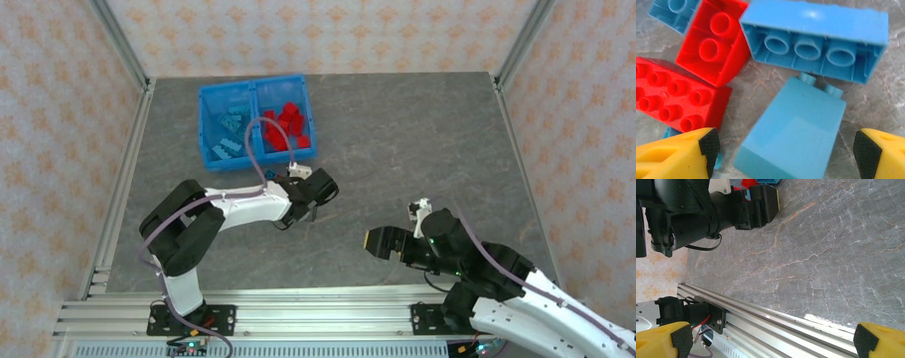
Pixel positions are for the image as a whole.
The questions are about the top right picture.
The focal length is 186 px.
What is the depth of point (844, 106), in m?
0.090
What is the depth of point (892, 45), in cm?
10.2
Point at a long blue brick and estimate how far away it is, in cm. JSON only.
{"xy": [817, 40], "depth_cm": 8.5}
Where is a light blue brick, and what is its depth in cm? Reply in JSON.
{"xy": [794, 137], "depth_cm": 7.2}
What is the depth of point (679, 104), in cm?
11.0
